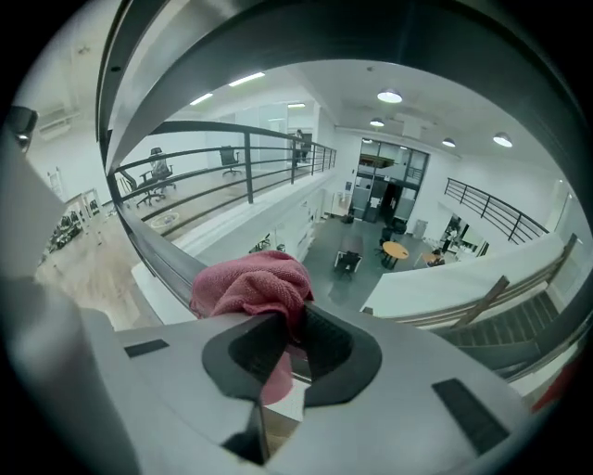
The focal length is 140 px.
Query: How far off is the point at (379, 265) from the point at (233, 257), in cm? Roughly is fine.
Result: 531cm
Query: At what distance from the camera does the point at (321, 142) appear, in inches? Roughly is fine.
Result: 171in
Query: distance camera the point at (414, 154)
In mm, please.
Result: 5211mm
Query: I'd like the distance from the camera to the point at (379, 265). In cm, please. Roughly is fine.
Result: 487cm
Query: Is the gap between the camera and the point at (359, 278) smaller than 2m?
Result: nope
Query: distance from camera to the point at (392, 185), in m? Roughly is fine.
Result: 6.71m
